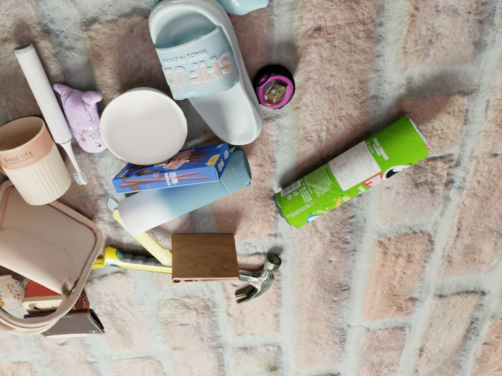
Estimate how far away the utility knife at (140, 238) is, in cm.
82.9
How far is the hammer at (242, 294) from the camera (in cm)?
89.8
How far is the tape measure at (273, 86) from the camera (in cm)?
66.0
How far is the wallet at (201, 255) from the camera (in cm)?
82.7
